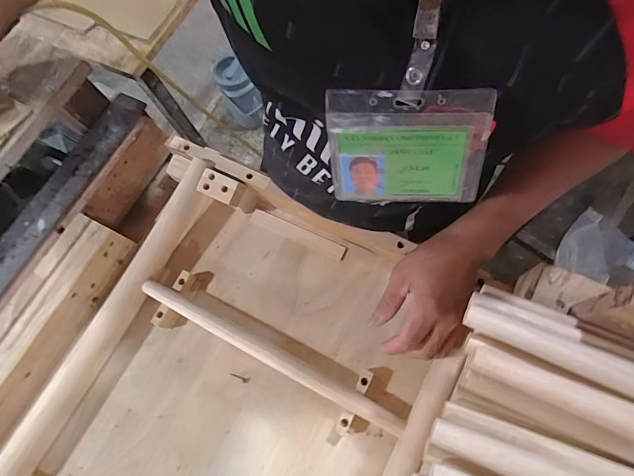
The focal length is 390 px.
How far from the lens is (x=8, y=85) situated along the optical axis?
1.834ft

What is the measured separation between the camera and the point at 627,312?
27.1 cm

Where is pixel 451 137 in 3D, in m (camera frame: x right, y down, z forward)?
(0.086, -0.064, 0.239)

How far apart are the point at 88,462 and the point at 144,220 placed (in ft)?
1.12

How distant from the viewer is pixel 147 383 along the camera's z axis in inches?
21.39

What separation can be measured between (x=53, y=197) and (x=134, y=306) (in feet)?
0.63

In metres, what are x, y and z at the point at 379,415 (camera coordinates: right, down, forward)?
(0.077, 0.214, 0.461)

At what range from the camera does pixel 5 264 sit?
54.5 cm

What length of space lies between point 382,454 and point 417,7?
1.565 feet

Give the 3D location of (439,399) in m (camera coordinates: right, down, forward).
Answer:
(0.141, 0.185, 0.433)

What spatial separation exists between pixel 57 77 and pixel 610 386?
715mm

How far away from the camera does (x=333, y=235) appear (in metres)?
0.57

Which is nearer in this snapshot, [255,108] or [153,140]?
[153,140]

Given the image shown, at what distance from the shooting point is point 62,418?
530mm

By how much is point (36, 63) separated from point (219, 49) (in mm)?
1459

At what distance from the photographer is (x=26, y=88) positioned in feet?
1.81

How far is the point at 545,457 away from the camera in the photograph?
0.876ft

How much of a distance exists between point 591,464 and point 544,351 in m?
0.08

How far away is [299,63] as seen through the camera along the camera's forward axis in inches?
10.81

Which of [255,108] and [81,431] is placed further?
[255,108]

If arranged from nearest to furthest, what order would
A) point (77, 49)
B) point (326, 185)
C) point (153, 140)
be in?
point (326, 185) → point (153, 140) → point (77, 49)

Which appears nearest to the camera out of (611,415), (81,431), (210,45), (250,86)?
(611,415)
